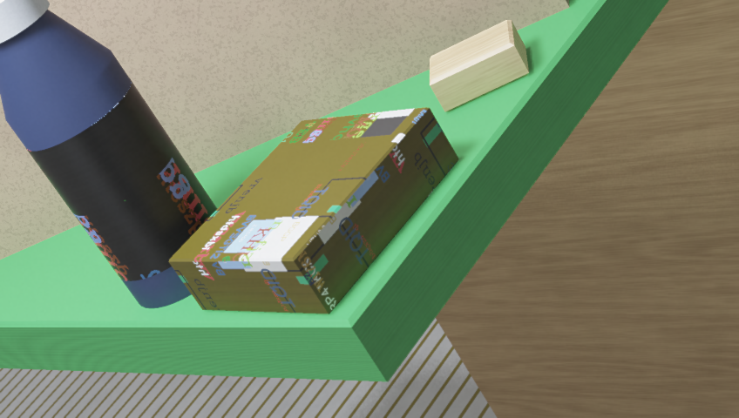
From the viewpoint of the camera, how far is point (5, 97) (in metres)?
0.58

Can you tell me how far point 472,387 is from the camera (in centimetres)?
193.4

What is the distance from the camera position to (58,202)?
73.2cm

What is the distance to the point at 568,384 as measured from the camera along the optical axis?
166.0 centimetres

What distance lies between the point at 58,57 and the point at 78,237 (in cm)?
17.0

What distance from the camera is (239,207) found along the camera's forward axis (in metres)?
0.59

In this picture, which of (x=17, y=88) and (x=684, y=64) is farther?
(x=684, y=64)

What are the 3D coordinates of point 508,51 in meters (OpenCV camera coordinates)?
(0.056, -0.063, 0.612)

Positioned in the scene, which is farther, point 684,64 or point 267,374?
point 684,64

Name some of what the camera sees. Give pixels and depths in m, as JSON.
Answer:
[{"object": "box", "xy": [315, 212], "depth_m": 0.548}]

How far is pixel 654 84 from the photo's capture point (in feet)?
4.29

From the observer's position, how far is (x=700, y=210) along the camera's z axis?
1376 mm

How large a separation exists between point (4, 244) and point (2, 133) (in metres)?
0.06

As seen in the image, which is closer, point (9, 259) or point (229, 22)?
point (229, 22)

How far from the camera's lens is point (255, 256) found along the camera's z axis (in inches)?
21.41

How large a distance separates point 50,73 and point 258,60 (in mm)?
133

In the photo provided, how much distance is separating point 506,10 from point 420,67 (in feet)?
0.15

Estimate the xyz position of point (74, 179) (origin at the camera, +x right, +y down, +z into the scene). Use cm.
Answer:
(-11.3, -1.1, 58.5)
